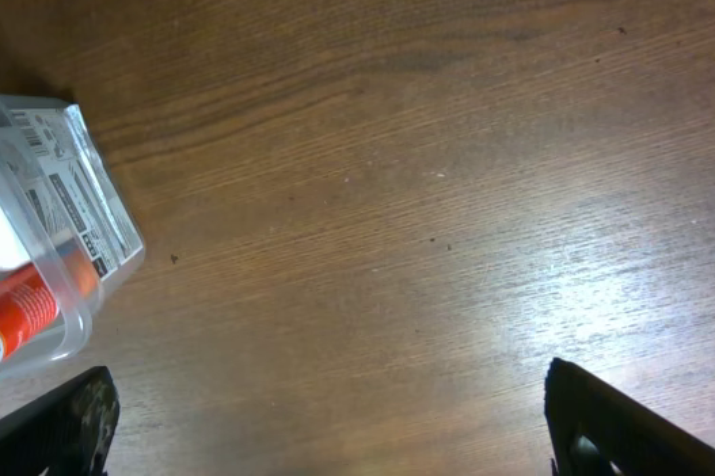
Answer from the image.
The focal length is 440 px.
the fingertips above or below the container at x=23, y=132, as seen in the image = below
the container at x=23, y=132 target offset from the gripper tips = left: 13.5 cm, up: 2.9 cm, forward: 13.0 cm
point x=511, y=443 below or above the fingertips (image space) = below
